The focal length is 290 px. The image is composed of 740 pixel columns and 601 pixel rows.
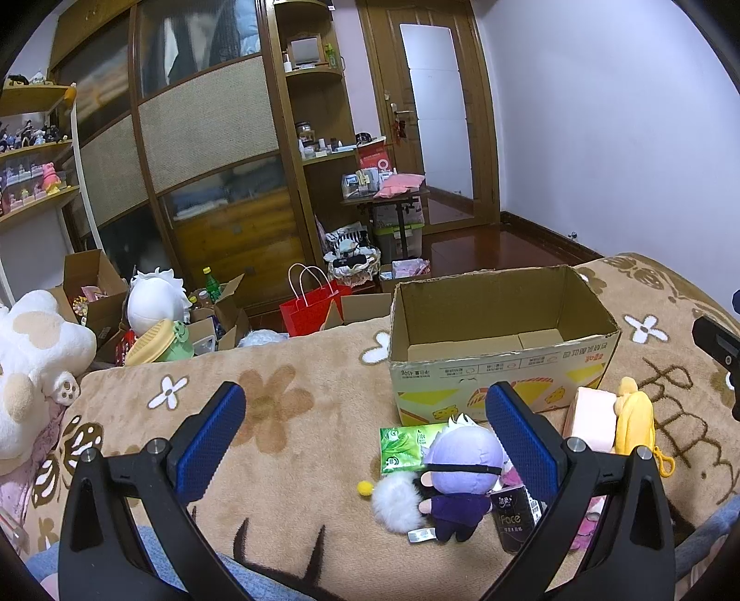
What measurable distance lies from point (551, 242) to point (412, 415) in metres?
1.917

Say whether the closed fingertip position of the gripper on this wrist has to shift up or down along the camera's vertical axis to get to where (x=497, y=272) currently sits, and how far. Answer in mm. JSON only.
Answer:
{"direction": "up", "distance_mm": 73}

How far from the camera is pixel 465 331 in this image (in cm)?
38.7

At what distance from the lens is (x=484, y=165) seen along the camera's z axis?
1.878m

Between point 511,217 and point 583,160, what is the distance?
899 millimetres

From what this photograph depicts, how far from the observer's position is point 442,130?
1.734 m

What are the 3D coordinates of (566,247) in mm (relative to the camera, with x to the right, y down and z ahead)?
(1317, -366, 1520)

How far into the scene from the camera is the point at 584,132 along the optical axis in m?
1.040

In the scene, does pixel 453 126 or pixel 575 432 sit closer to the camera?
pixel 575 432

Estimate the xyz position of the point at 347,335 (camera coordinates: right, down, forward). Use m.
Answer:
(-0.031, 0.054, 0.470)

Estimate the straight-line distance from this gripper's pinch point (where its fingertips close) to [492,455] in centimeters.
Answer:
14.8

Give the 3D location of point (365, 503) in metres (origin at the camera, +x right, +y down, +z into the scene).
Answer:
(-0.001, 0.197, 0.230)

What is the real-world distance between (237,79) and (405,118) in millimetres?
1142

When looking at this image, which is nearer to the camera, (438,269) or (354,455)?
(354,455)

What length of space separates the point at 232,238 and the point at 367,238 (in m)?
0.703

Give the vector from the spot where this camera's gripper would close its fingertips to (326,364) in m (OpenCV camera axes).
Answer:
(-0.059, 0.057, 0.285)

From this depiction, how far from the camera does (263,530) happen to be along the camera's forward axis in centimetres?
20.5

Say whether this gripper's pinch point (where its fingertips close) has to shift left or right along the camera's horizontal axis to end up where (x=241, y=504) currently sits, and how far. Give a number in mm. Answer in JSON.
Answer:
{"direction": "left", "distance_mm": 135}

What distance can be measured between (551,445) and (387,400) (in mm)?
295

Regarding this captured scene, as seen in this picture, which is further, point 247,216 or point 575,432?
point 247,216

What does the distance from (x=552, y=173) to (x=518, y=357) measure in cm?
185.5

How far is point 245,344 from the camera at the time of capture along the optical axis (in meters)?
0.883

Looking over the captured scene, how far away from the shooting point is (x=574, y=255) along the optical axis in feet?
4.809

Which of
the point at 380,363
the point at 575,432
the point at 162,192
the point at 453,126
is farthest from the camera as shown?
the point at 453,126

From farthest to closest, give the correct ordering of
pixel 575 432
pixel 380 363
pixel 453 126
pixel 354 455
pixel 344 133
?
pixel 453 126
pixel 344 133
pixel 380 363
pixel 354 455
pixel 575 432

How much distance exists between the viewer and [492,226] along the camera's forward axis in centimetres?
212.5

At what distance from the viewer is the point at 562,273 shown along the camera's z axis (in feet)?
1.035
